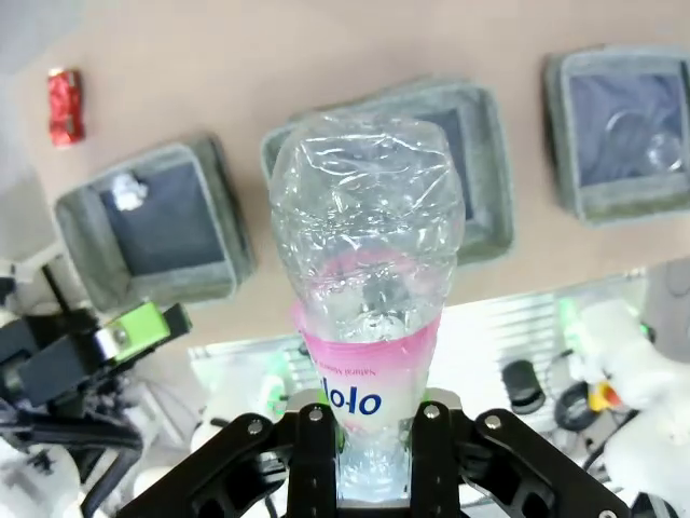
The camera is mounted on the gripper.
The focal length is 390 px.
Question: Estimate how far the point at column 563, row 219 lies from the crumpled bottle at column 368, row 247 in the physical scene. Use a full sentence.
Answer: The segment joining the crumpled bottle at column 368, row 247 and the point at column 563, row 219 has a length of 21.4 inches.

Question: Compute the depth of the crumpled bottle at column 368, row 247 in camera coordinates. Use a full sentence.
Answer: In this image, the depth of the crumpled bottle at column 368, row 247 is roughly 3.4 inches.

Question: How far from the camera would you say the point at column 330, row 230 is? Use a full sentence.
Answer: The distance between the lens and the point at column 330, row 230 is 3.5 inches.

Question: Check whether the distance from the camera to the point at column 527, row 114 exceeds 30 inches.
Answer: nope

